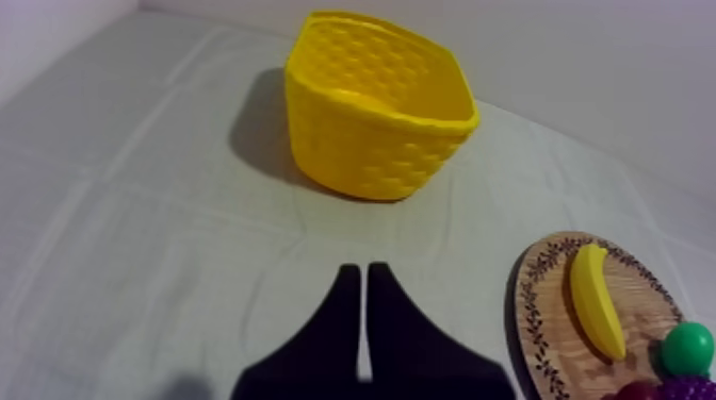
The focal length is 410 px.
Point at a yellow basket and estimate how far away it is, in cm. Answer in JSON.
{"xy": [373, 128], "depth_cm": 34.5}
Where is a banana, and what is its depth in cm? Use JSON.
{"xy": [597, 304], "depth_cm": 35.9}
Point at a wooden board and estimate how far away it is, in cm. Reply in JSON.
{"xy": [542, 288], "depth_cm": 39.4}
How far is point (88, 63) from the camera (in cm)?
46.7
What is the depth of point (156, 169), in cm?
37.8
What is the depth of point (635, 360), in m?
0.359
